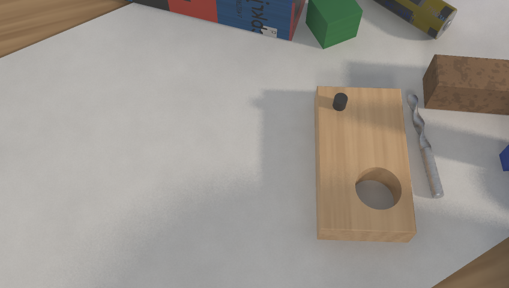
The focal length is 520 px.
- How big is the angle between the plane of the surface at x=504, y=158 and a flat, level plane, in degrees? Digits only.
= 90
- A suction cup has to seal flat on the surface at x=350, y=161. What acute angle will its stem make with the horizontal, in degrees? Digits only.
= 90
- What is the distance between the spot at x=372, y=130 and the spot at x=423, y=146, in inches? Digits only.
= 1.3
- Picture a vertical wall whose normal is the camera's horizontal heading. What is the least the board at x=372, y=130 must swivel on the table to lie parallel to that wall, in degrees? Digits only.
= 88
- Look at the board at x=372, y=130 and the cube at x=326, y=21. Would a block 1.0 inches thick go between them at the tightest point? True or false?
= true
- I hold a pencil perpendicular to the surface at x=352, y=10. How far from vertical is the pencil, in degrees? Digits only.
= 1
